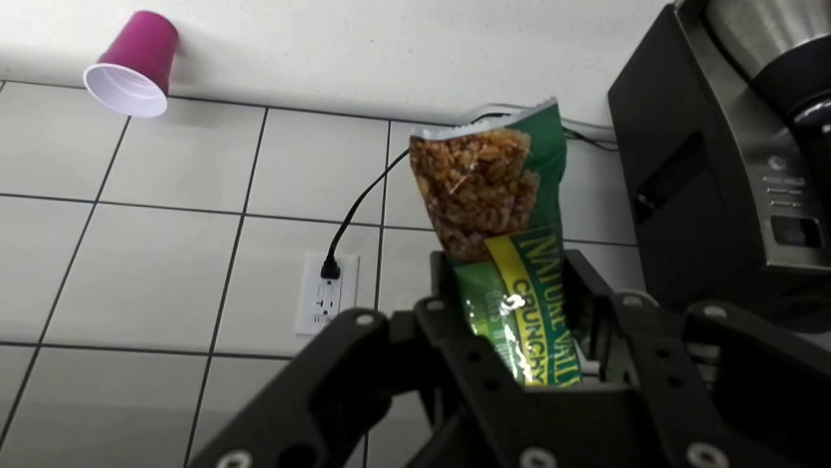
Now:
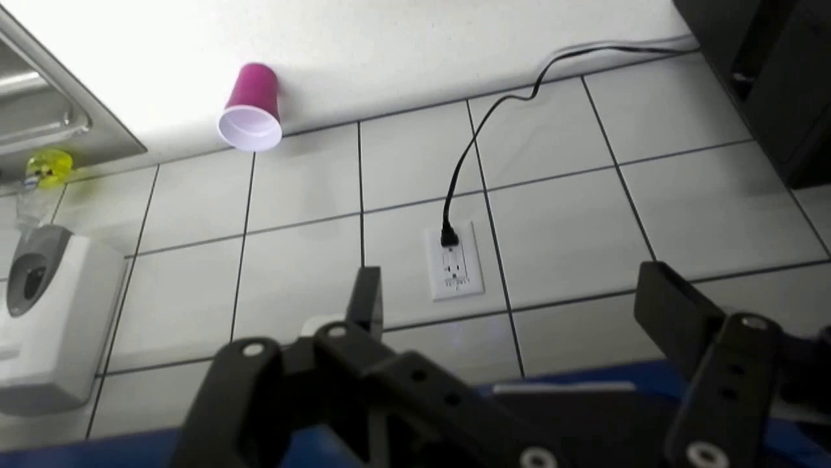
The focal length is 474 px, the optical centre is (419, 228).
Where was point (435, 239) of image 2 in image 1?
[316, 267]
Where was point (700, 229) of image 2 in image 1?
hidden
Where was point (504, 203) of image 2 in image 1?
[396, 245]
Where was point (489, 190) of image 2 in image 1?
[386, 227]
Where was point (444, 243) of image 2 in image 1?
[324, 274]
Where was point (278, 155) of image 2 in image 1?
[162, 119]
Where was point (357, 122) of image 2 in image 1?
[265, 108]
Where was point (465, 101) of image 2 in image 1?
[387, 122]
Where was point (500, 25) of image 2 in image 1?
[442, 63]
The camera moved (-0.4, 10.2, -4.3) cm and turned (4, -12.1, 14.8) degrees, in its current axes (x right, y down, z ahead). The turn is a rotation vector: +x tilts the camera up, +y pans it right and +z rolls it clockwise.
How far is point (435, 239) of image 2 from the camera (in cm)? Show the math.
Same point in image 1: (316, 267)
Lens distortion: small
With the camera's turn undone = (316, 267) rotated by (-4, 12.1, -14.8) degrees = (434, 311)
Shift in y = 311 - 239 = 72 px
Pixels from centre = 311 - 228 = 83 px
Depth = (focal length * move down - pixels from centre * move ahead) / shift = (474 * 10.2 - 83 * (-4.3)) / 72 = (4834.8 - (-356.9)) / 72 = 5191.7 / 72 = 72.1 cm
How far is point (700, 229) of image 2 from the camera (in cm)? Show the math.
Same point in image 1: hidden, so can't triangulate
Depth ≈ 65.7 cm
